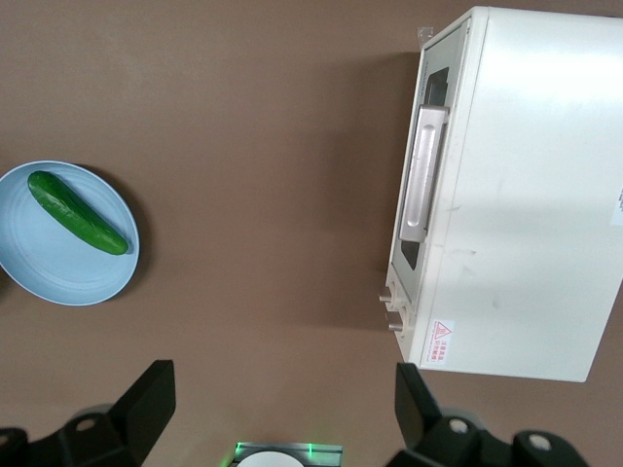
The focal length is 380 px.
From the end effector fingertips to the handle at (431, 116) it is 0.279 m.
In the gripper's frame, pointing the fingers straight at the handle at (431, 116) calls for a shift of 0.116 m to the right and 0.137 m up.
